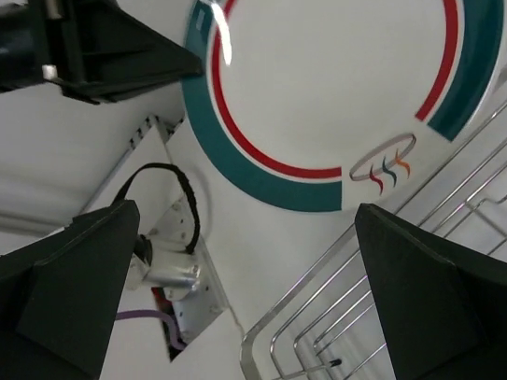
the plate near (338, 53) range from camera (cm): 22
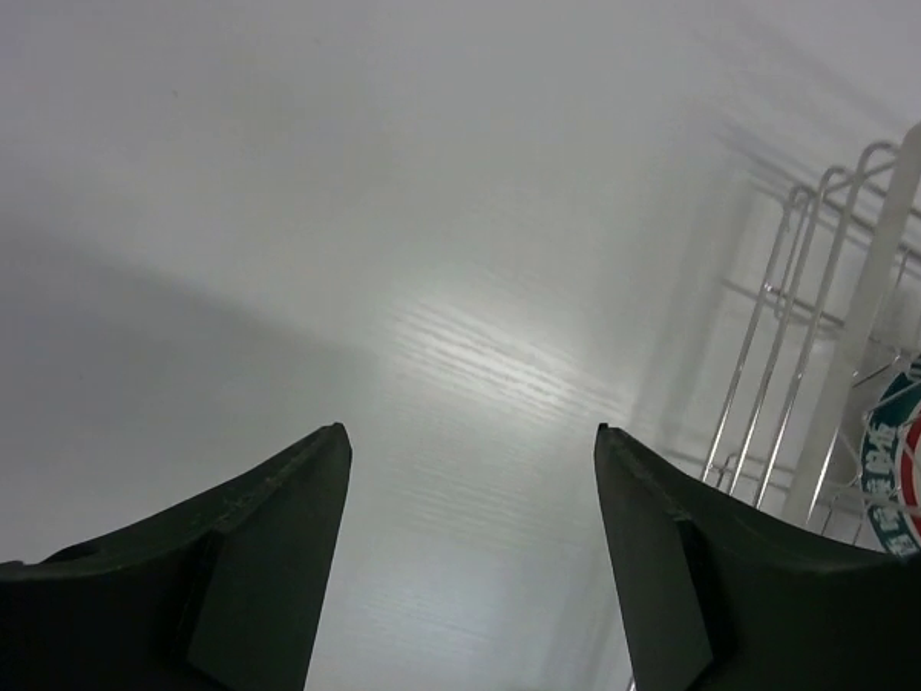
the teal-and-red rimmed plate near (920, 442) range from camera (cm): 39
